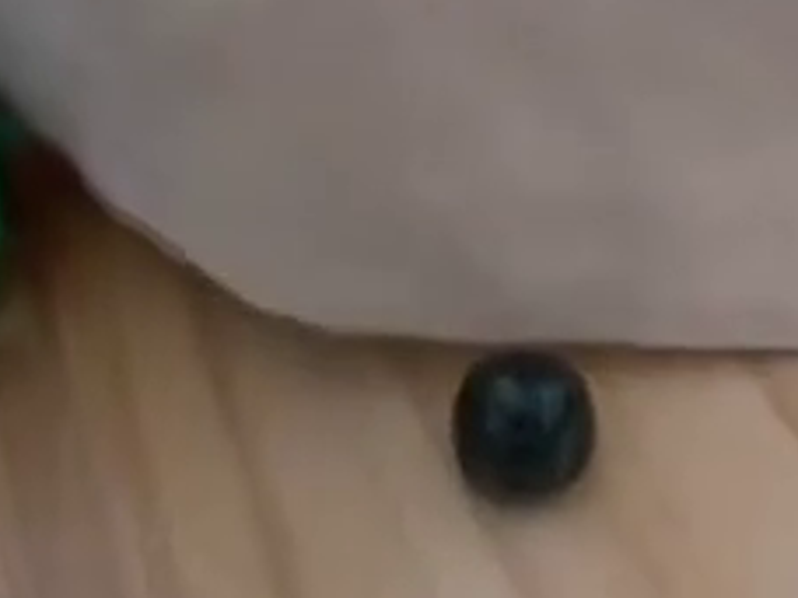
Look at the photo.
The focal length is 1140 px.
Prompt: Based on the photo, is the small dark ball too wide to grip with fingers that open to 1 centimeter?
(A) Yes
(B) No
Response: (A) Yes

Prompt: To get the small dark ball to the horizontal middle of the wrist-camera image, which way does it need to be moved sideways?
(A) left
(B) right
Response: (A) left

